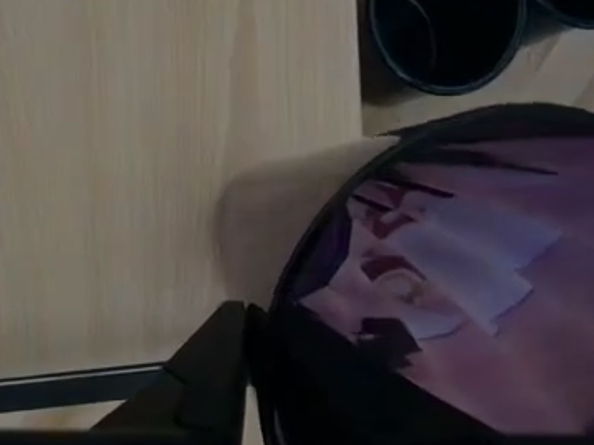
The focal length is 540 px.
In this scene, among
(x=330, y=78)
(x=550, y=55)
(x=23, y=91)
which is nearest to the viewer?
(x=23, y=91)

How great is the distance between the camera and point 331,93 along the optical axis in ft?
0.79

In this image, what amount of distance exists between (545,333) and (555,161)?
4.3cm

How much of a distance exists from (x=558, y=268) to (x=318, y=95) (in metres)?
0.13

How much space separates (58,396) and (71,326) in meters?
0.03

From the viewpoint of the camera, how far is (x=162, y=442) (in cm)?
3.4

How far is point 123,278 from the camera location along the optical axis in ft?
0.74

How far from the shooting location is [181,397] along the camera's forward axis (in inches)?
2.53

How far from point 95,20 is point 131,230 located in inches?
3.46

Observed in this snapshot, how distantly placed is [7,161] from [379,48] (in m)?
0.22

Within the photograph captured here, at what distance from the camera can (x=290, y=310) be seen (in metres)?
0.10

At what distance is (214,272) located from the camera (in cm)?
23.7

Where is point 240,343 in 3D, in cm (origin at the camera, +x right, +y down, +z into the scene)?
(-0.9, 1.9, 8.4)

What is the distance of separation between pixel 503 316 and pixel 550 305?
0.42 inches

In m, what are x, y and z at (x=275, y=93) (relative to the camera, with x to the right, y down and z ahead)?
(-0.010, -0.055, 0.233)

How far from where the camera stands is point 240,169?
0.23 m

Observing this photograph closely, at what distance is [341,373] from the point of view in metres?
0.07

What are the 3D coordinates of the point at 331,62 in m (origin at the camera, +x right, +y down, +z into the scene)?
(0.014, -0.069, 0.239)

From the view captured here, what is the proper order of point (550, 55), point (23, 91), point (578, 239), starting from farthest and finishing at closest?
point (550, 55)
point (23, 91)
point (578, 239)

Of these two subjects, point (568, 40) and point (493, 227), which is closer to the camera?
point (493, 227)

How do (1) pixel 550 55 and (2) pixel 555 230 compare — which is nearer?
(2) pixel 555 230

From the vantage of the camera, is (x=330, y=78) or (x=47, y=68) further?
(x=330, y=78)

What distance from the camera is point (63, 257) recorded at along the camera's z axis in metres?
0.22
